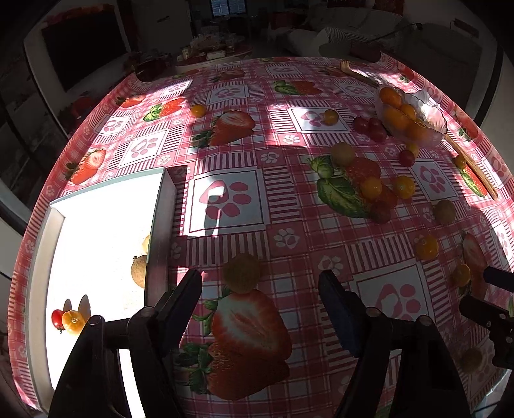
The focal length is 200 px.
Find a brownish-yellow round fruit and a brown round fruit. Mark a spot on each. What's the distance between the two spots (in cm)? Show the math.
Brownish-yellow round fruit: at (242, 273), depth ≈ 12.4 cm
Brown round fruit: at (138, 271), depth ≈ 12.0 cm
Difference in the image plane ≈ 7.5 cm
Depth difference = 12.4 - 12.0 = 0.4 cm
Total distance = sqrt(difference in the image plane^2 + depth difference^2) = sqrt(7.5^2 + 0.4^2) = 7.5 cm
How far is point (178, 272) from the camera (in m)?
0.145
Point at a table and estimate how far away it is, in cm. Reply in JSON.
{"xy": [231, 206], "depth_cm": 17.3}
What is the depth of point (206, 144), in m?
0.225
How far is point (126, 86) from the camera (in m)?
0.354
